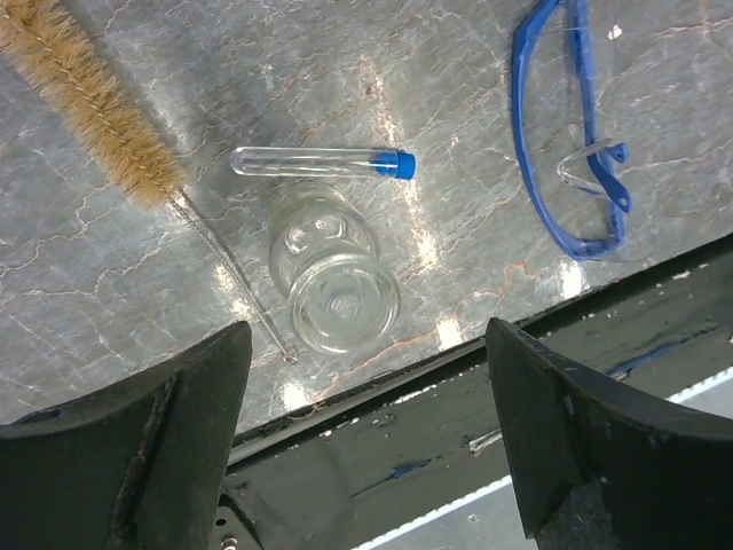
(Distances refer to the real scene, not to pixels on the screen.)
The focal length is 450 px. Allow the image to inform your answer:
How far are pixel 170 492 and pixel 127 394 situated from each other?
0.072 feet

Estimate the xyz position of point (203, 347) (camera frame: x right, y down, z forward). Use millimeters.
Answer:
(-45, 19, 119)

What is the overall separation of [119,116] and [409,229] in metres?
0.141

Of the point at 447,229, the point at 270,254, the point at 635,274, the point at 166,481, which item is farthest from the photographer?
the point at 635,274

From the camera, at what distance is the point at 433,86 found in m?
0.213

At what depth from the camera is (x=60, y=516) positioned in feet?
0.202

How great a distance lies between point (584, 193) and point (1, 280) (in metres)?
0.300

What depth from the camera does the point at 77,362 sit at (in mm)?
224

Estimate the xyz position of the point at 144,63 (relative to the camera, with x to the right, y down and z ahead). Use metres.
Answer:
(-0.092, -0.086, 0.179)

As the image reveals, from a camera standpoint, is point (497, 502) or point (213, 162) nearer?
point (213, 162)

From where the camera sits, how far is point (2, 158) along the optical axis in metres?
0.181

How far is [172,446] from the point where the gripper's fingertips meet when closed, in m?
0.072

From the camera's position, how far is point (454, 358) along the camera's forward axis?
288mm

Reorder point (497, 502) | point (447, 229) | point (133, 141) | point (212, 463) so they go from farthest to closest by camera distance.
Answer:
point (497, 502)
point (447, 229)
point (133, 141)
point (212, 463)

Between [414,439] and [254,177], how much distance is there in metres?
0.202

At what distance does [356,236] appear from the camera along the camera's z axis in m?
0.232

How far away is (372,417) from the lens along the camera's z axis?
0.288 m

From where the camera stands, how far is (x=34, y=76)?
0.158m

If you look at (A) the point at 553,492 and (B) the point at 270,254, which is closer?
(A) the point at 553,492

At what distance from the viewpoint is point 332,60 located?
197 mm

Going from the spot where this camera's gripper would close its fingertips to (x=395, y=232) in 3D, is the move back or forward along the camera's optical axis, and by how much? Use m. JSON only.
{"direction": "forward", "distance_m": 0.090}

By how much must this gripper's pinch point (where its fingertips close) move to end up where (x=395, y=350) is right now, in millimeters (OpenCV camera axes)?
(15, 26, 123)

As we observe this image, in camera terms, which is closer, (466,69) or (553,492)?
(553,492)

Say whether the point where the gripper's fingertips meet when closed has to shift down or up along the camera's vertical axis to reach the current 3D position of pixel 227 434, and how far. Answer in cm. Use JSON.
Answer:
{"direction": "down", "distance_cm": 2.6}

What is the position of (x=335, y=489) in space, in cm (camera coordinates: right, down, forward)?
(-2.6, 14.5, 30.5)

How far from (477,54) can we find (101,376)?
24.7 cm

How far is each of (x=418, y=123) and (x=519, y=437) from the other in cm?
15.5
